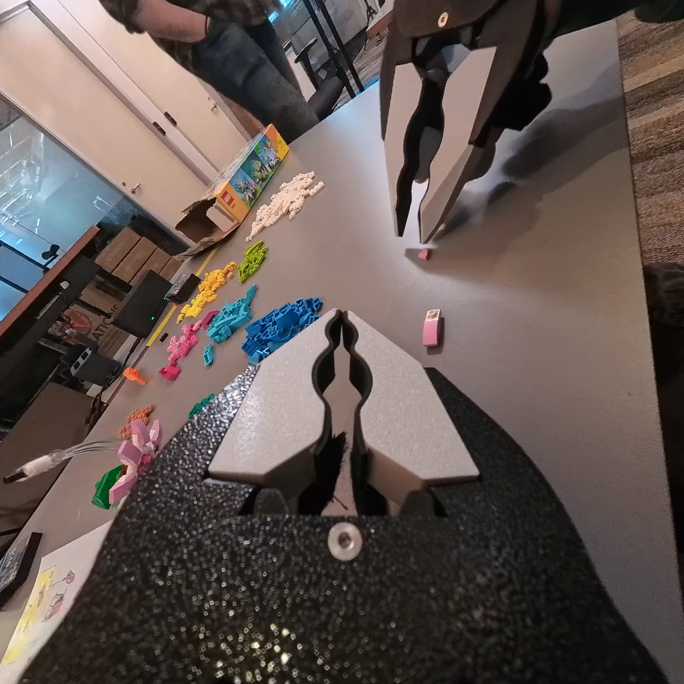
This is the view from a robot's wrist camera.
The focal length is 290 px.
1. depth from camera for the spot at pixel x=191, y=174
In cm, please. A rough figure will do.
Looks like 394 cm.
2. Does the camera see the spot at pixel x=282, y=35 at a greater distance than the spot at pixel x=483, y=457? Yes or no?
yes
3. Which is nearer to the camera, would you say: the spot at pixel x=278, y=17 or the spot at pixel x=546, y=356?
The spot at pixel x=546, y=356 is nearer.
4. Along the viewing direction, how far away is the spot at pixel x=261, y=247 in cm? A rough figure will do.
Somewhere near 43 cm.
5. From the camera, how far is the spot at pixel x=224, y=61 in cm? A rough figure will do.
115 cm from the camera.
